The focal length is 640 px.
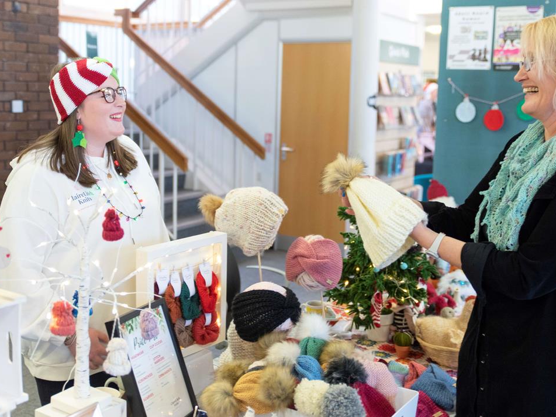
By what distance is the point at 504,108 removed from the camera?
138 inches

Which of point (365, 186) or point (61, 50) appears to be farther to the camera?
point (61, 50)

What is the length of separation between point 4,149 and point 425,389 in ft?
13.6

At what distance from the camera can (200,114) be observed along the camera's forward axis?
22.1 feet

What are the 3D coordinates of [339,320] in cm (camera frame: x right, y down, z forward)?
(21, 39, 225)

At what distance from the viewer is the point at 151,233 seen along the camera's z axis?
1713 millimetres

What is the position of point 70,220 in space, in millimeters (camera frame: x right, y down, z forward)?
(-492, 28, 1530)

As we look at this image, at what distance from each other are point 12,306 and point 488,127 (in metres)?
3.01

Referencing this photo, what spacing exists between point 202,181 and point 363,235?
5390 mm

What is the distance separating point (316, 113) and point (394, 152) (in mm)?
1205

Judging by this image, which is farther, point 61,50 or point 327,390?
point 61,50

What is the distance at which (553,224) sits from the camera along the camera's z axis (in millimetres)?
1238

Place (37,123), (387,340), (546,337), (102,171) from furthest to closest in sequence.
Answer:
(37,123), (387,340), (102,171), (546,337)

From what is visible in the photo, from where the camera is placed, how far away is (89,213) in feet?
5.06

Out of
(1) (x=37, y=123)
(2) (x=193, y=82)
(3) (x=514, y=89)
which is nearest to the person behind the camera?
(3) (x=514, y=89)

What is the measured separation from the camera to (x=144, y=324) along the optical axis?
1.28m

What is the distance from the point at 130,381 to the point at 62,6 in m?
7.38

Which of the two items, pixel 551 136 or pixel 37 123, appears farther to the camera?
pixel 37 123

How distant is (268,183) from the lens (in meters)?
6.54

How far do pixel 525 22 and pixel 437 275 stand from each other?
1779 mm

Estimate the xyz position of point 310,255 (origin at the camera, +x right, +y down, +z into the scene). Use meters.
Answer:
(0.09, 0.14, 1.87)

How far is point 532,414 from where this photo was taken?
1361mm

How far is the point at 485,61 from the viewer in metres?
3.50
